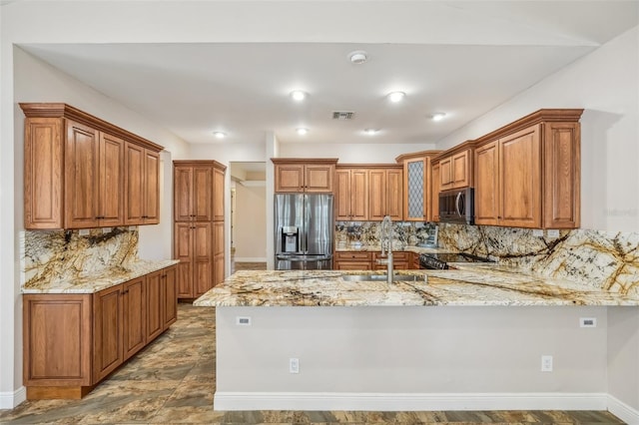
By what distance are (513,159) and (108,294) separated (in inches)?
155

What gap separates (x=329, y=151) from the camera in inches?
230

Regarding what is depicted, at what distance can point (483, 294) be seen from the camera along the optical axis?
2.25 metres

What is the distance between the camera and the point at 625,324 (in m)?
2.32

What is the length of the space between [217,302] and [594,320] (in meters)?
2.86

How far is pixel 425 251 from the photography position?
15.7ft

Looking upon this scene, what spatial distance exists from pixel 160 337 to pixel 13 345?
155cm

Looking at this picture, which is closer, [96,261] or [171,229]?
[96,261]

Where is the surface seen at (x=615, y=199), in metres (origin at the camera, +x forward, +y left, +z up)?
(2.40, -2.26, 0.10)

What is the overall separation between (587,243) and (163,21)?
3863 mm

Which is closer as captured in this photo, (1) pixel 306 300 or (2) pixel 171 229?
(1) pixel 306 300

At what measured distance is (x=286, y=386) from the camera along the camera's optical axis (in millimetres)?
2438

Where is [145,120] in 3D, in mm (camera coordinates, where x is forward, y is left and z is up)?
(4398, 2442, 1295)

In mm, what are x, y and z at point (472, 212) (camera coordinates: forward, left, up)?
(3695, -1805, 6)

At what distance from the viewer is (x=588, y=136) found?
8.50 feet

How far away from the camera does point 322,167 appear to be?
5.04 metres

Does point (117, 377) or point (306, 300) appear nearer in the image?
point (306, 300)

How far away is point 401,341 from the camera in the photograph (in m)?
2.44

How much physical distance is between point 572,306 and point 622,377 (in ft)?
1.92

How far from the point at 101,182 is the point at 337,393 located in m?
2.86

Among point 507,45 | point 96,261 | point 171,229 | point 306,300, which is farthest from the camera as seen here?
point 171,229

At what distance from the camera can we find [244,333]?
2422mm

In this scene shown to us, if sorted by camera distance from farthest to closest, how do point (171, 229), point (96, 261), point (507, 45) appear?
point (171, 229) > point (96, 261) > point (507, 45)
